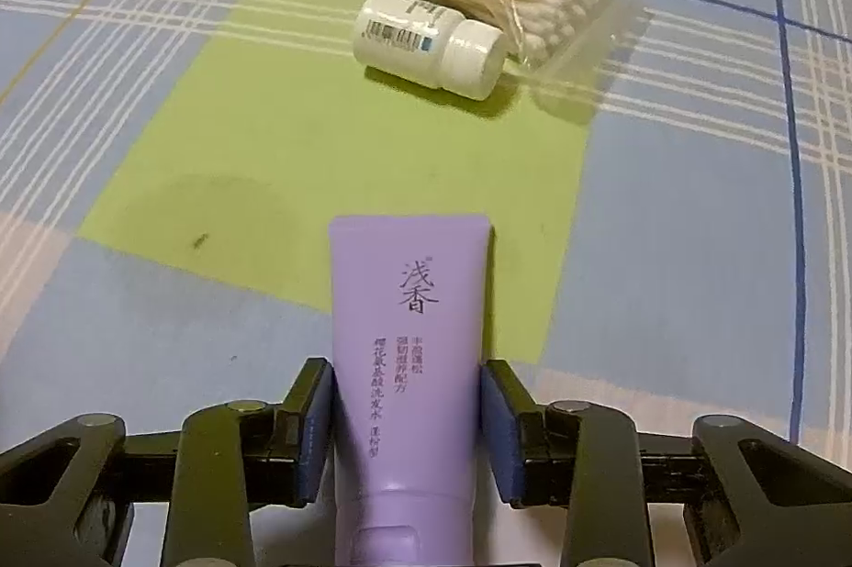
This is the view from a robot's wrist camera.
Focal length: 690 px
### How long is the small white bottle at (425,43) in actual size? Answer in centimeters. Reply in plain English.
Roughly 5.1 centimeters.

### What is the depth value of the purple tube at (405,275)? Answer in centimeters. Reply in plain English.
15.5 centimeters, roughly.

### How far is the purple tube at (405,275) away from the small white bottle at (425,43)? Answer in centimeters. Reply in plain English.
~9.2 centimeters

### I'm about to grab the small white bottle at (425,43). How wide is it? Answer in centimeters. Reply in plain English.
I'd put it at 2.7 centimeters.

